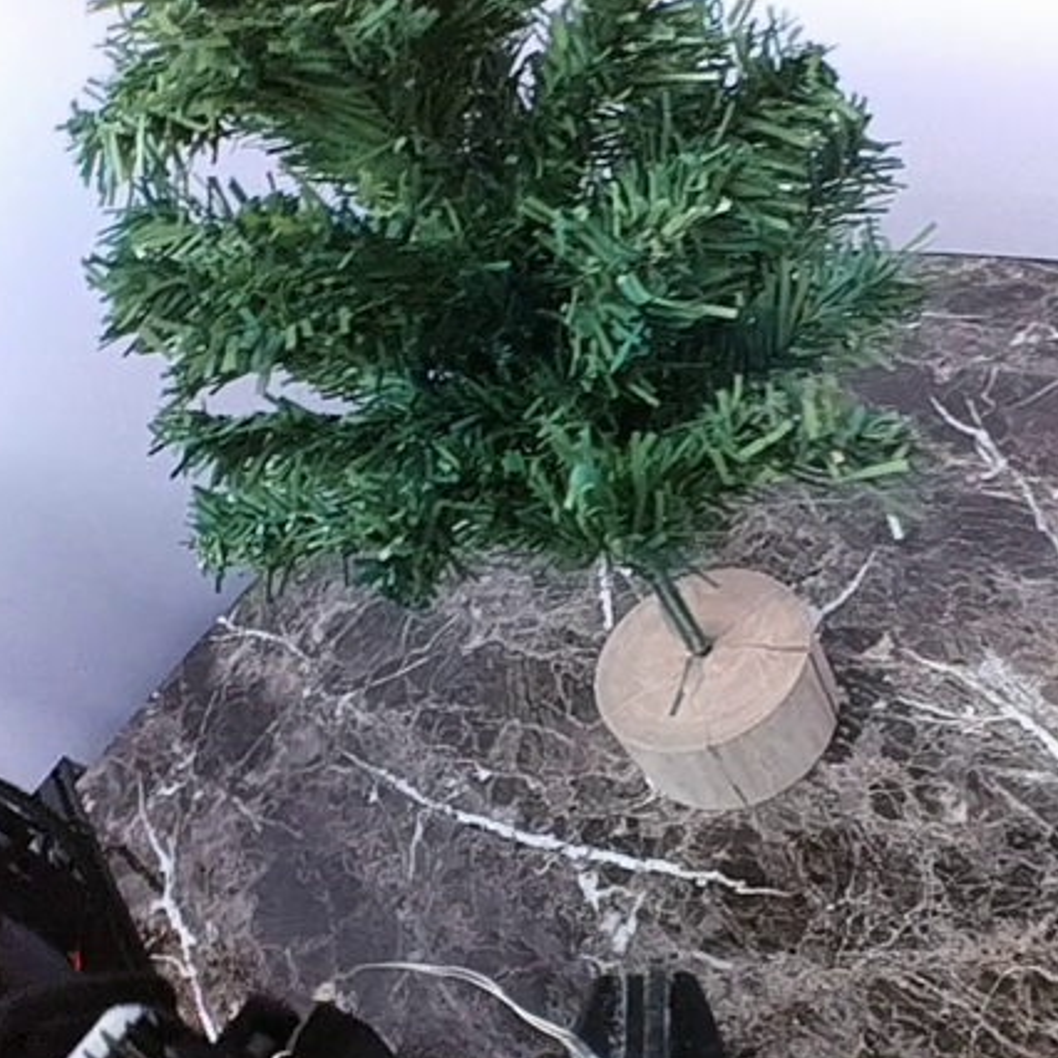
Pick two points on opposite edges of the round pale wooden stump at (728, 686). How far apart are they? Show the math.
True size ≈ 8.8 cm
Edges: (619, 741), (819, 641)
Size in pixels = √((819 − 619)² + (741 − 641)²) = 224 px
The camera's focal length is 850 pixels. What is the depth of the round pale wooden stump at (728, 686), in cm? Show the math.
Depth = focal length × true size ÷ size in pixels = 850 × 8.8 ÷ 224 = 33.4 cm
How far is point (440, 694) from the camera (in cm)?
47.2
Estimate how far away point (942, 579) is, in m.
0.38
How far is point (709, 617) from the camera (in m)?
0.36
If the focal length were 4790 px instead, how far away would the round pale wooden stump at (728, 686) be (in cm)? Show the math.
Depth = focal length × true size ÷ size in pixels = 4790 × 8.8 ÷ 224 = 188.2 cm
